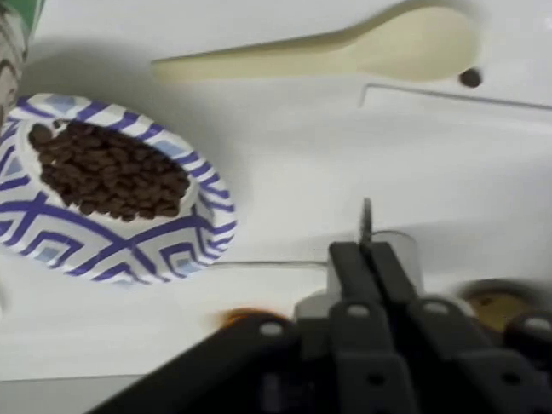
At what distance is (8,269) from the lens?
441 mm

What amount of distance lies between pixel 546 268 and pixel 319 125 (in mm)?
191

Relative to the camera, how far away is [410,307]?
129 millimetres

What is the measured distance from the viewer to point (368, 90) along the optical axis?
299 mm

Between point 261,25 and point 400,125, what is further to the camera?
point 400,125

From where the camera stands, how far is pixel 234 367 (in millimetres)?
106

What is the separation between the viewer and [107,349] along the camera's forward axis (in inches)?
21.08

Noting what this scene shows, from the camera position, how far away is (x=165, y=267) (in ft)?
1.201

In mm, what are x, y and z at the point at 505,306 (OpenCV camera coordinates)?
(145, 63, 402)

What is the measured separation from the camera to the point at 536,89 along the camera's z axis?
29.2 cm

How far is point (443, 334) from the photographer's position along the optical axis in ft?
0.386

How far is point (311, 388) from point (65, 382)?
528 mm

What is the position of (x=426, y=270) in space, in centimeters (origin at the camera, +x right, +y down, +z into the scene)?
(9.9, 4.2, 41.7)

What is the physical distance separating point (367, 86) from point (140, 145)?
122mm

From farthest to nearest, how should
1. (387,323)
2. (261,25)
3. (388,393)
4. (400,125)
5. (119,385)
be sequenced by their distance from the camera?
(119,385)
(400,125)
(261,25)
(387,323)
(388,393)

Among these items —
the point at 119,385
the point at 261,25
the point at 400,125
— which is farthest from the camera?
the point at 119,385

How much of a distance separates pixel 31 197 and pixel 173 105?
10.9cm

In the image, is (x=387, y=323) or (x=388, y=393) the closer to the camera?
(x=388, y=393)

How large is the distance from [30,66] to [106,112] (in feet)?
0.205

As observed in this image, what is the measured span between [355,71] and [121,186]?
0.149m

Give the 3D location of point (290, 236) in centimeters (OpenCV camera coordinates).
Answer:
(0.9, 1.9, 39.8)

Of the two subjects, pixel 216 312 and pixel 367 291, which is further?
pixel 216 312

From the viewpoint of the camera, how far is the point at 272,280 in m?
0.429
